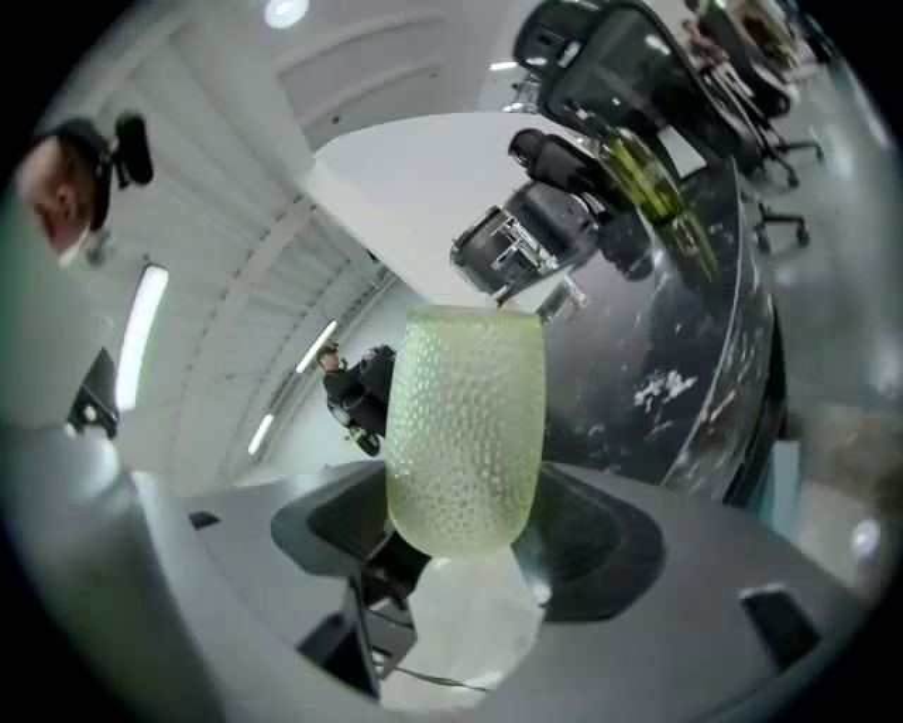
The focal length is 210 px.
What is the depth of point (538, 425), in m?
0.071
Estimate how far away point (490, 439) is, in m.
0.068
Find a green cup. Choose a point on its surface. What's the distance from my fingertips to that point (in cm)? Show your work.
Where the fingertips would meet: at (441, 458), depth ≈ 10.7 cm
Green cup: at (466, 424), depth ≈ 6.8 cm
Ahead = object depth − fingertip depth = 6.8 − 10.7 = -3.9 cm
Right of the fingertips ≈ 1.1 cm
Down from the fingertips ≈ -3.1 cm
Distance = √(ahead² + right² + down²) = √((-3.9)² + 1.1² + (-3.1)²) = 5.1 cm
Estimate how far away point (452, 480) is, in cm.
6.8
